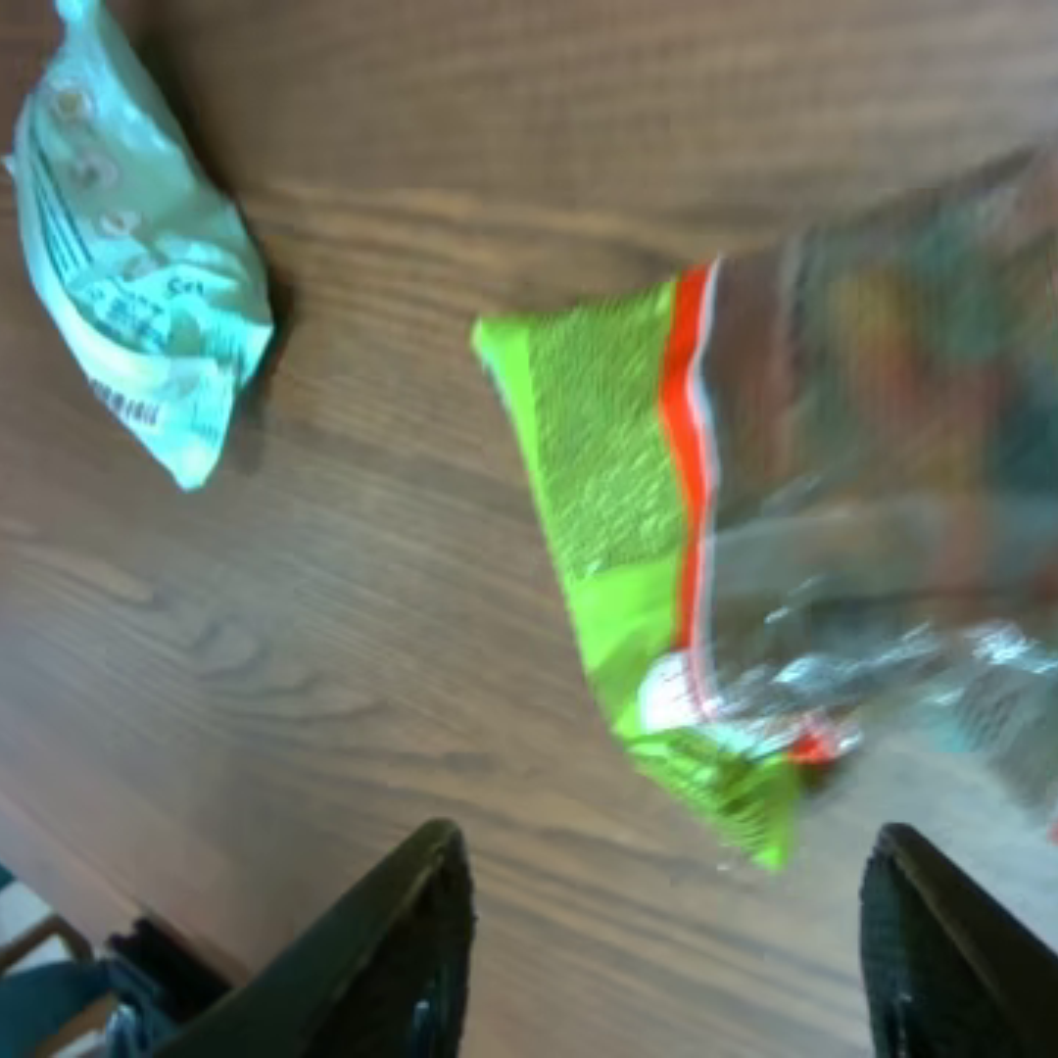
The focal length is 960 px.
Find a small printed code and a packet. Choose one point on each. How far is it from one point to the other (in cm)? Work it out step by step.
Small printed code: at (136, 412), depth ≈ 28.4 cm
Packet: at (136, 248), depth ≈ 26.1 cm
Offset across the image ≈ 4.5 cm
Depth offset = 28.4 - 26.1 = 2.3 cm
Total distance = √(offset across the image² + depth offset²) = √(4.5² + 2.3²) = 5.1 cm
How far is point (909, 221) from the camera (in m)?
0.180
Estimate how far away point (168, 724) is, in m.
0.413
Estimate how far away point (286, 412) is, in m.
0.307
